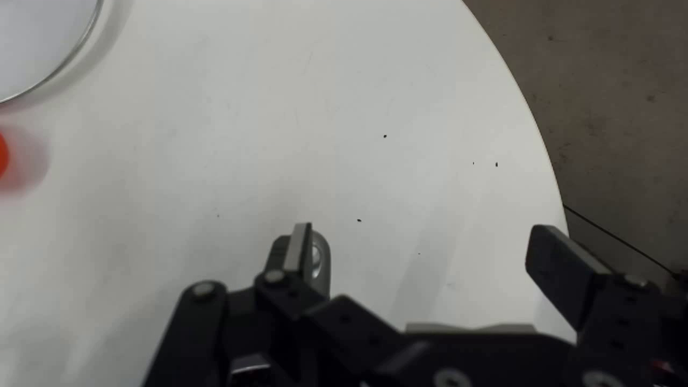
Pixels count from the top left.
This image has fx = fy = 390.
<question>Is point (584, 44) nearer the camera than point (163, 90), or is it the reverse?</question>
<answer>point (163, 90)</answer>
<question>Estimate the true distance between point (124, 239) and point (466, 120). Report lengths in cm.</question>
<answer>32.5</answer>
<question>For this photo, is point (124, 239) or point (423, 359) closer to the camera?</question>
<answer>point (423, 359)</answer>
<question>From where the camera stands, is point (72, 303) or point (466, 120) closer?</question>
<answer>point (72, 303)</answer>
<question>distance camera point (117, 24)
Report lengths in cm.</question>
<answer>34.6</answer>
